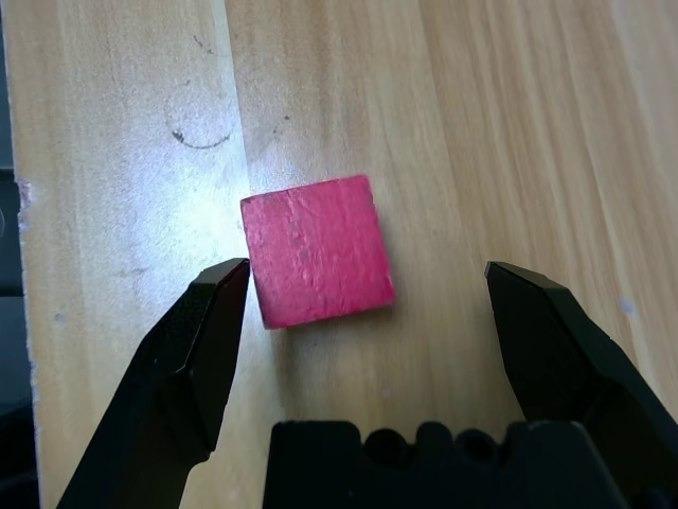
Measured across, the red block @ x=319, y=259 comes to 0.037 metres.
